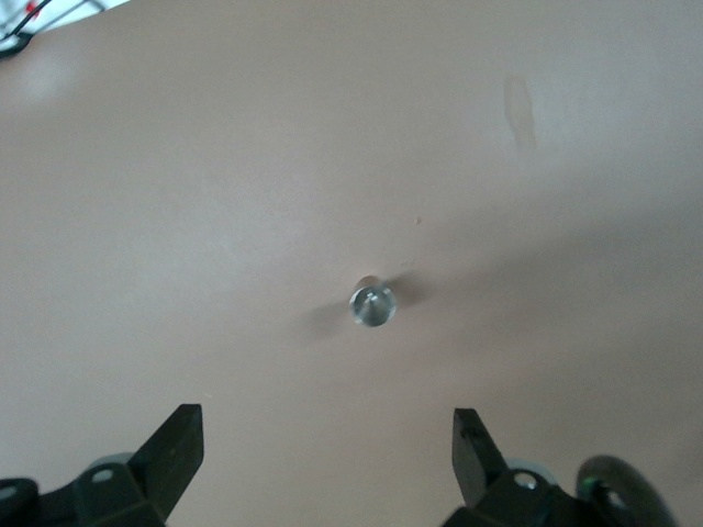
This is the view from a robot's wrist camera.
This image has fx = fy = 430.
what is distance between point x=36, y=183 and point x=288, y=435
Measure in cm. 50.4 centimetres
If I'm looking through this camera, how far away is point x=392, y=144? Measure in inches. 22.7 inches
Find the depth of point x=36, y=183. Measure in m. 0.592 metres
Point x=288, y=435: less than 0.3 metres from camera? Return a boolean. False
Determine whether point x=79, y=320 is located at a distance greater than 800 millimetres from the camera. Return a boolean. False
